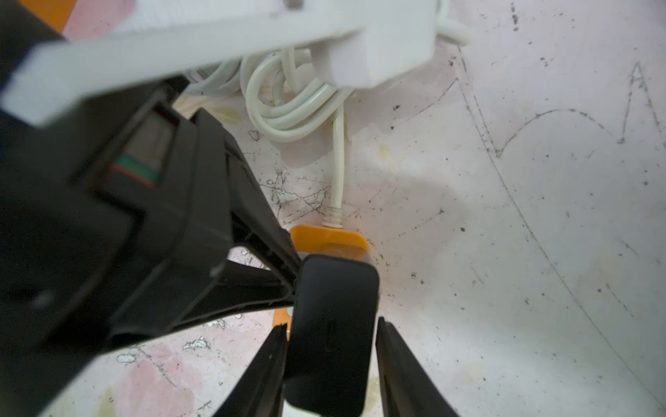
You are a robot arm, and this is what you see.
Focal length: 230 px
The end effector reaches the black plug near [331, 332] with its fingertips after moving 0.0 centimetres to the right, 1.4 centimetres up and 0.8 centimetres back.
